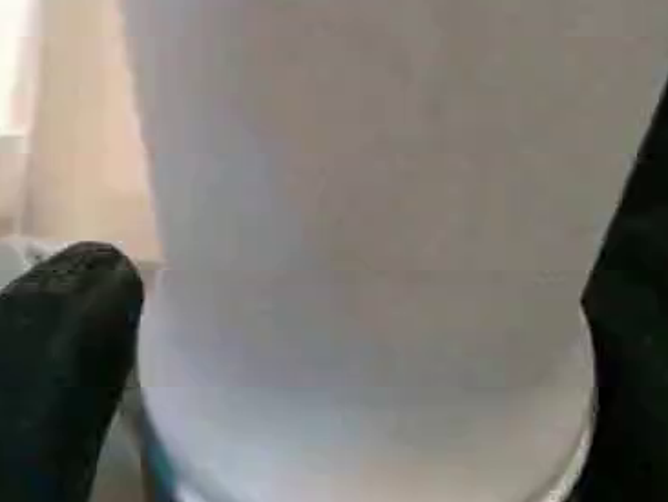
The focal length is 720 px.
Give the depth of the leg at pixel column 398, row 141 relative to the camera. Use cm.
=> 4.6 cm
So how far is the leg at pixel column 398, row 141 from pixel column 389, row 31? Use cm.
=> 0.7 cm
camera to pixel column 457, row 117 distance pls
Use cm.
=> 4.5 cm
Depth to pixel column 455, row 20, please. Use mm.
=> 41 mm
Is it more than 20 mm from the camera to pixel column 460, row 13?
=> yes
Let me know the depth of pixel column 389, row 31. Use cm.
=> 4.1 cm
